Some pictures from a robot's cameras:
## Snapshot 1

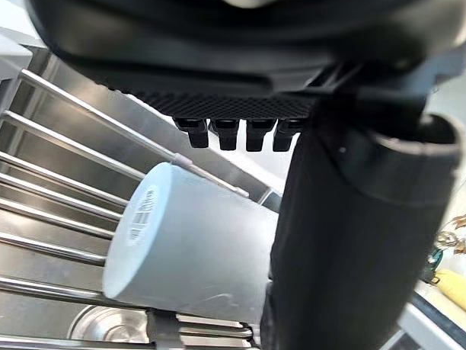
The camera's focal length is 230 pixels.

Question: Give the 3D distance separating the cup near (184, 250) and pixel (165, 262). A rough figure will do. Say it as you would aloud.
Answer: Nine millimetres

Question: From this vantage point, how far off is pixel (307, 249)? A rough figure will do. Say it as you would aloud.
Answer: Fifty-four millimetres

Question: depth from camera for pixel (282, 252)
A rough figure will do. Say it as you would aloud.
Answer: Sixty-one millimetres

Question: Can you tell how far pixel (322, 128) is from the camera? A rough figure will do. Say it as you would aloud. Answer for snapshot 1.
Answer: Fifty-one millimetres

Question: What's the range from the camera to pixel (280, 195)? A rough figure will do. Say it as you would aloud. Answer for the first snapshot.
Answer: Four hundred twenty-eight millimetres

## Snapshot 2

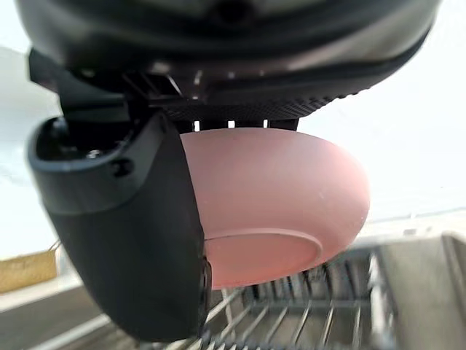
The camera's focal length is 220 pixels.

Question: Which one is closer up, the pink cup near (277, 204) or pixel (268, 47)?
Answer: Pixel (268, 47)

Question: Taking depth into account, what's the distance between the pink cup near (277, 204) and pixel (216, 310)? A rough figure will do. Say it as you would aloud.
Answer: Two hundred eighty-eight millimetres

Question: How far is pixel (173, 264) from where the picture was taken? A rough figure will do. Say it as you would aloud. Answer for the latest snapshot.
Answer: Sixty-two millimetres

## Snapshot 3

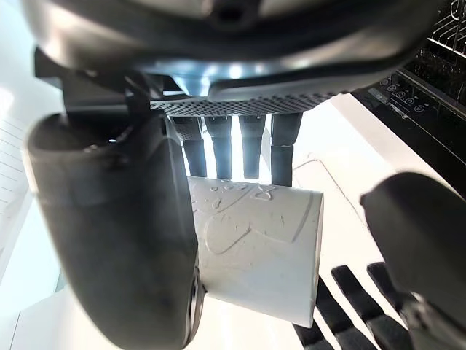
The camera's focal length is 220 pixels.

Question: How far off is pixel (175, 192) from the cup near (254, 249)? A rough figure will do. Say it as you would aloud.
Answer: Forty-nine millimetres

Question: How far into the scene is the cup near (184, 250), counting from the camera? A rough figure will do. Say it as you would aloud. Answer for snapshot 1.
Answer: One hundred millimetres

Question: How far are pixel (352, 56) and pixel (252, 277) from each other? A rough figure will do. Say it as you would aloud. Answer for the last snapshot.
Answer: Eighty-four millimetres

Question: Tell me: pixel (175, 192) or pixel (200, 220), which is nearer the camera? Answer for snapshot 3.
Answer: Pixel (175, 192)

